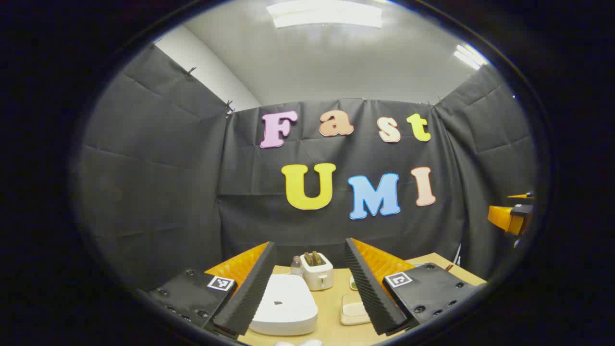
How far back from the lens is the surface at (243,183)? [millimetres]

1085 mm

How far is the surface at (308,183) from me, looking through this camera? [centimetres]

105.0 cm

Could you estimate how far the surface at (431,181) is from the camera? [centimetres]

89.3 cm

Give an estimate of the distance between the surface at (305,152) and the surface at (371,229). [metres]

0.780 m

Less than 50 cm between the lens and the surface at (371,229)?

no

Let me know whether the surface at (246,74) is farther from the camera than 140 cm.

yes

